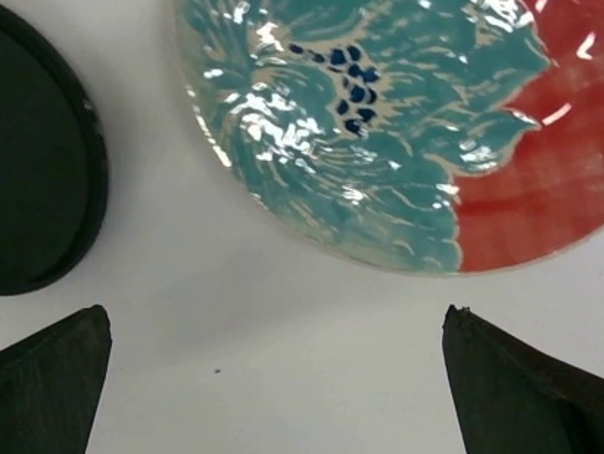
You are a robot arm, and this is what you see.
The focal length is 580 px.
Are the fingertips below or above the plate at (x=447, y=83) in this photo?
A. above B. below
B
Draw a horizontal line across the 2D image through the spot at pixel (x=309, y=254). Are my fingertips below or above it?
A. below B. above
A
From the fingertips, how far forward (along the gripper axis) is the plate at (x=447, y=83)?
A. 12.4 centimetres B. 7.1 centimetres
A
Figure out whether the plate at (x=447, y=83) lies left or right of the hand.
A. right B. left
A
